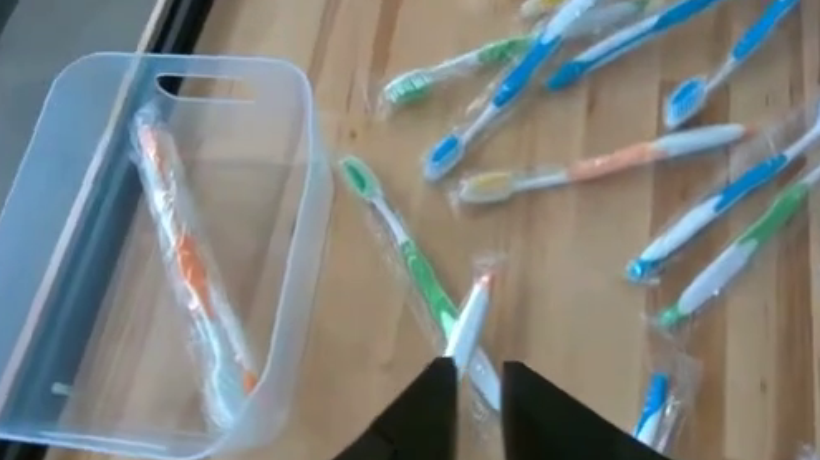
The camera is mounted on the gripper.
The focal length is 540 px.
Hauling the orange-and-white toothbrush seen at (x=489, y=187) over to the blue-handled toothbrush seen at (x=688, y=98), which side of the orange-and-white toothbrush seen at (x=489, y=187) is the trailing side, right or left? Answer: left
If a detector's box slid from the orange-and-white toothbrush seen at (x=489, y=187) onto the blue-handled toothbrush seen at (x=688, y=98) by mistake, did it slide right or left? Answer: right
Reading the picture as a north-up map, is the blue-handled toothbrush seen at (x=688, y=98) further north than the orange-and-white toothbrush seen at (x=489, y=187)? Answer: yes
